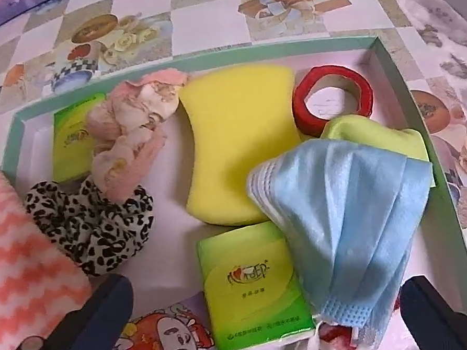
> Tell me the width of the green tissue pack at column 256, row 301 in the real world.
About 45 mm.
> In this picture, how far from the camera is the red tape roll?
About 213 mm.
